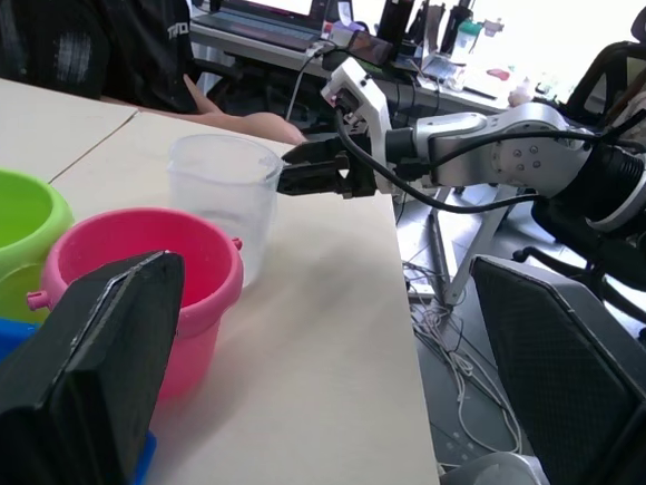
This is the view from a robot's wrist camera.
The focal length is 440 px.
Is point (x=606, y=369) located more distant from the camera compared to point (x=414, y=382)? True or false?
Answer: False
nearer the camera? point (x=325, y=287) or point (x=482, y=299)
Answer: Point (x=482, y=299)
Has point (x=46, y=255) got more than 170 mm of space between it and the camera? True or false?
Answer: True
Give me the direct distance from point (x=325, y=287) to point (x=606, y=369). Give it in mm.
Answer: Around 352 mm
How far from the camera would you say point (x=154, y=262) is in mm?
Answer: Around 82 mm
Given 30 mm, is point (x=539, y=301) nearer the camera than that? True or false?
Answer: False
